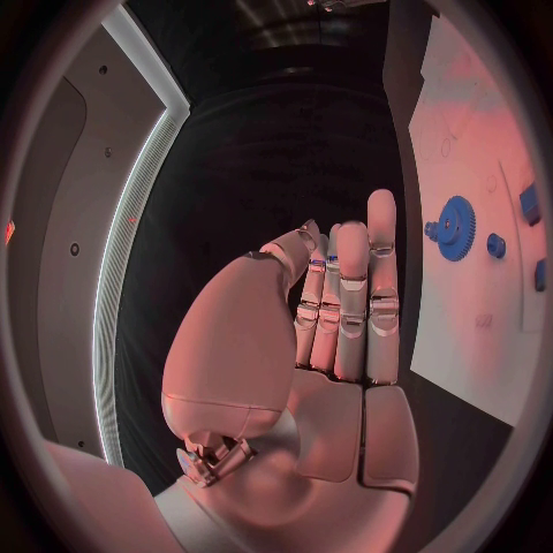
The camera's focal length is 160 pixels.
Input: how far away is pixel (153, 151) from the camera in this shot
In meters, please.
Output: The depth is 0.981 meters.
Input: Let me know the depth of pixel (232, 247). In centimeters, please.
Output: I'd say 68.7 centimeters.
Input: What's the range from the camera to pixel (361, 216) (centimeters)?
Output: Looks like 53.9 centimeters.
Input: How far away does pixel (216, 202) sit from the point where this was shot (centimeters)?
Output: Approximately 76.5 centimeters.
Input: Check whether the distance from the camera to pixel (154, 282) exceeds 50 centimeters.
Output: yes
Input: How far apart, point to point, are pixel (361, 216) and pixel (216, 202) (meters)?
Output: I'd say 0.704 meters.
